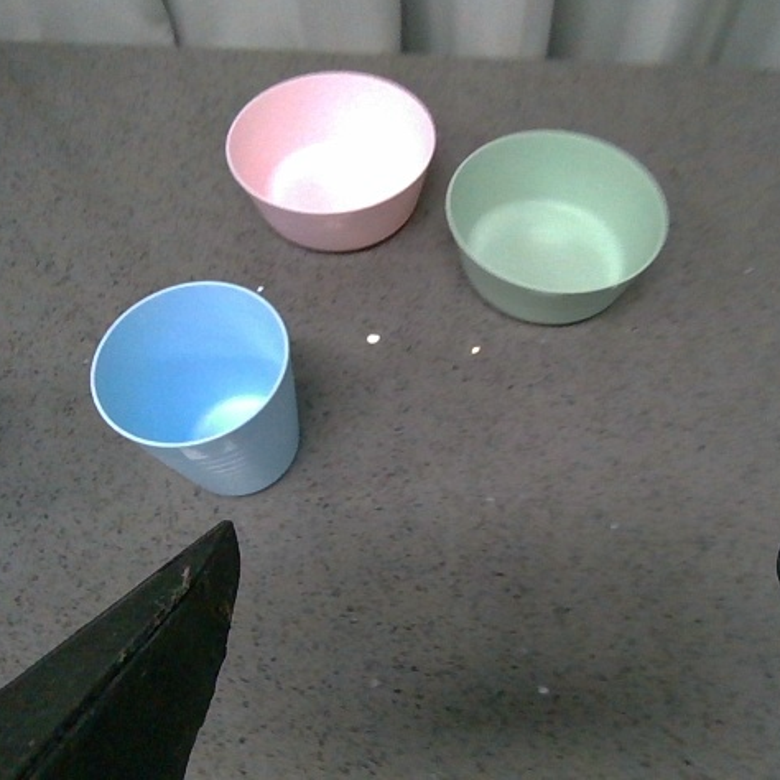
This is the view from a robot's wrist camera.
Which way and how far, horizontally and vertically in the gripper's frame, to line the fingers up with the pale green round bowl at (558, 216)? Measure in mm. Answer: 61 right; 37 down
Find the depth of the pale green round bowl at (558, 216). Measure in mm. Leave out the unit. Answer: 400
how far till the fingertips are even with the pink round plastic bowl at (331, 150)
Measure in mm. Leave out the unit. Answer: 371
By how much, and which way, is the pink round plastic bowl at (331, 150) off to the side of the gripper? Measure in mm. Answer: 82 left
